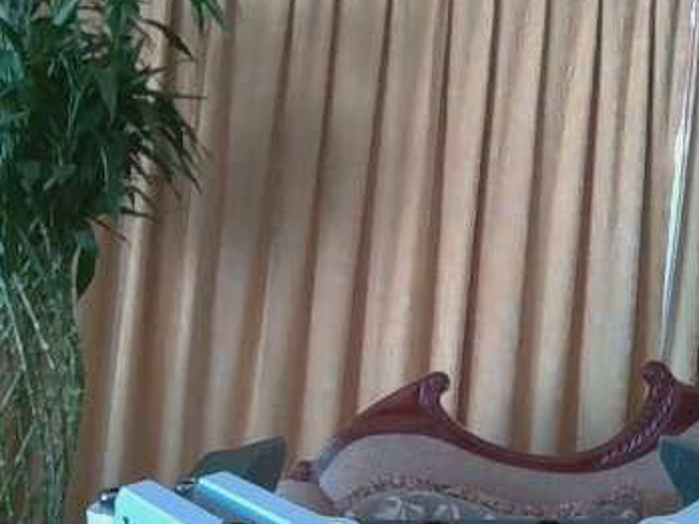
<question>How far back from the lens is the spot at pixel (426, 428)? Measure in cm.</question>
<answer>201.0 centimetres</answer>
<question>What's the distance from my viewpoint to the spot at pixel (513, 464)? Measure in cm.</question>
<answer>193.9 centimetres</answer>
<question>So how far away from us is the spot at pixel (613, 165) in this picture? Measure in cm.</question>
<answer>251.3 centimetres</answer>
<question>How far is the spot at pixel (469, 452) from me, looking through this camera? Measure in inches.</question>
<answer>77.9 inches</answer>
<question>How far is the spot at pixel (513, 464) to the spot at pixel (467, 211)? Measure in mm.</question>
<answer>924 millimetres</answer>
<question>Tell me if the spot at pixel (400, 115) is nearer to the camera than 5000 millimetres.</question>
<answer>yes</answer>
